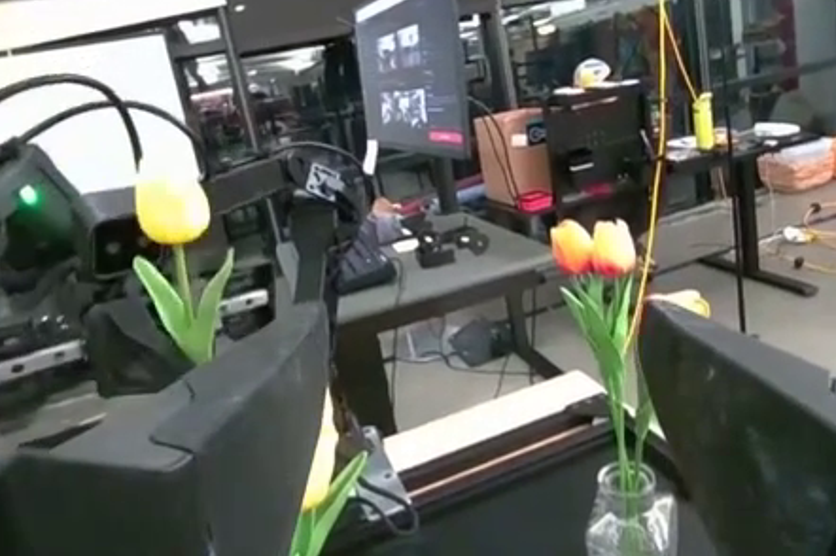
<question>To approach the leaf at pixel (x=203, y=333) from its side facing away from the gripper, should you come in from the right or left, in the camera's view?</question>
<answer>Left.</answer>
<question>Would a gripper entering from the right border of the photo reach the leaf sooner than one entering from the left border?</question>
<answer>No.</answer>
